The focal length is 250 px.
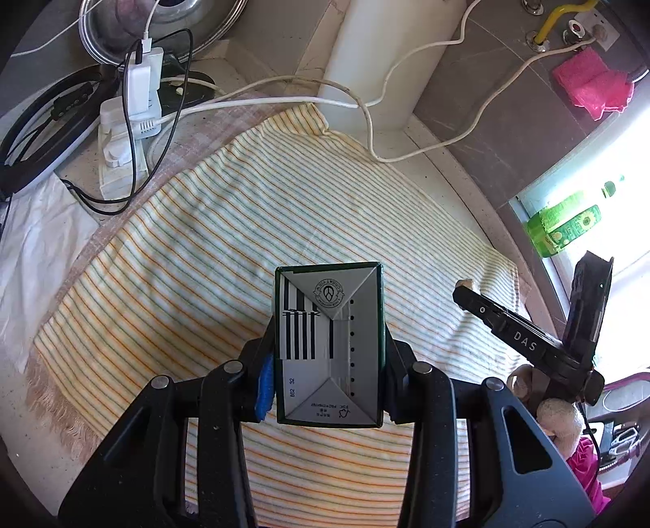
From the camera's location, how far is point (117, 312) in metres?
0.143

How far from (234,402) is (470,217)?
53.4 centimetres

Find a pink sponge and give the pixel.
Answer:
(593, 85)

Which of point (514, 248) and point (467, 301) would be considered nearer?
point (467, 301)

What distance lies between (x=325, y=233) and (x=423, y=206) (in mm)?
194

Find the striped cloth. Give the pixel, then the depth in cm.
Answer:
[195,251], 19.4 cm

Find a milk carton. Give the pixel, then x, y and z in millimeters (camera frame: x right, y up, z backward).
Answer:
(329,345), at (1, -31, -87)

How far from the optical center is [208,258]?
0.197 meters

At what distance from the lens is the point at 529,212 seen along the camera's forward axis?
0.452 metres

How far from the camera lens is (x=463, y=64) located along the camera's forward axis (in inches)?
12.55

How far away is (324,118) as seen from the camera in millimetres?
315

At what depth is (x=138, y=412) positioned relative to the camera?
0.160ft

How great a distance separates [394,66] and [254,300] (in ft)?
1.309

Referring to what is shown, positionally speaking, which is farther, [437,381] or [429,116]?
[429,116]

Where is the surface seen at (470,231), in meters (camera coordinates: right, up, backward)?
(0.264, 0.051, -0.403)

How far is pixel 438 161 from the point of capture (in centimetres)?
47.3

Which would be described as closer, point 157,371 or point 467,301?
point 157,371

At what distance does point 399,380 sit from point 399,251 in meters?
0.241

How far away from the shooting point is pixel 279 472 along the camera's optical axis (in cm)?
14.1

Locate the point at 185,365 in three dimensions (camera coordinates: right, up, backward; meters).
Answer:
(-0.103, -0.078, -0.152)
